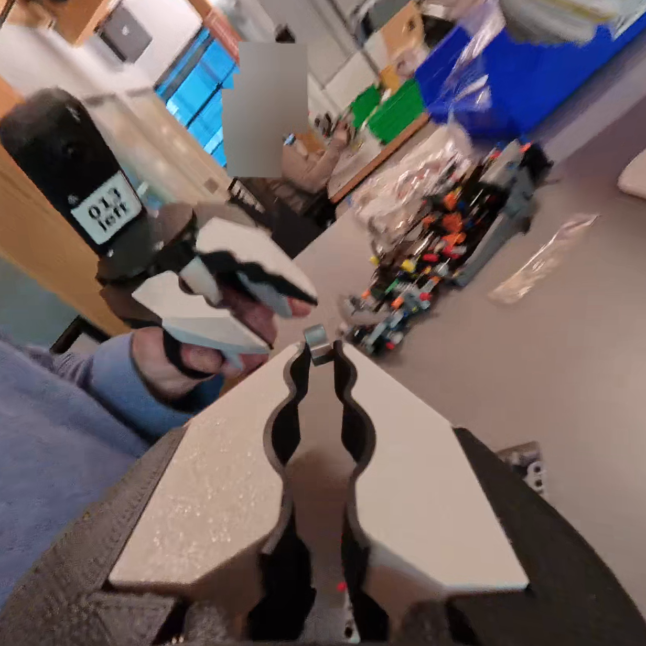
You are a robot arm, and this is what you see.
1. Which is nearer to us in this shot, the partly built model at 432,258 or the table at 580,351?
the table
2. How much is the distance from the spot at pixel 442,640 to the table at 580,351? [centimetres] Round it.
approximately 24 centimetres
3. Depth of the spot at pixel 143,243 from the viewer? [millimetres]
approximately 274 millimetres
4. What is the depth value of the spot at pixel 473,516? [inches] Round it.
approximately 3 inches
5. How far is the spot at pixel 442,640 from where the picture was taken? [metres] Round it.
approximately 0.05 metres
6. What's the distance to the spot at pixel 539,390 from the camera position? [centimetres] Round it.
approximately 25 centimetres
